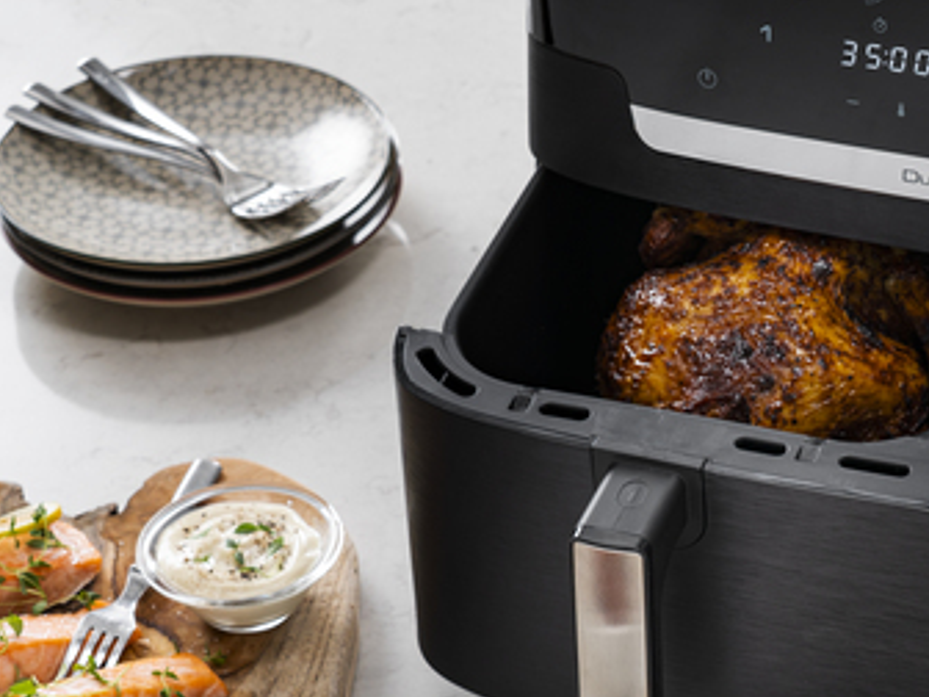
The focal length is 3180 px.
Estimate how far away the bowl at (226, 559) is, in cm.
123.4
